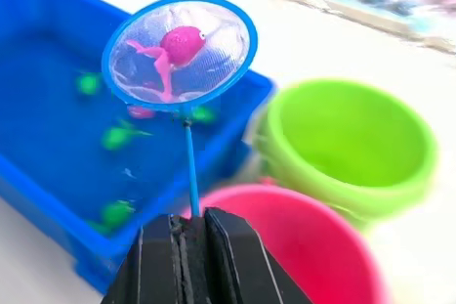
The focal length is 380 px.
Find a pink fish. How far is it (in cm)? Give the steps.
Location: (181, 43)
Endpoints: (155, 66), (204, 35)
Apparent span = sqrt((204 - 155)**2 + (66 - 35)**2) = 58 px
True span ~ 2.8 cm
Distance from the camera = focal length * true span / apparent span = 380 * 2.8 / 58 = 18.3 cm
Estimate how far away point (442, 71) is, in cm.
45.1
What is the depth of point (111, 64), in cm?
19.1
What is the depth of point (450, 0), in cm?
53.0
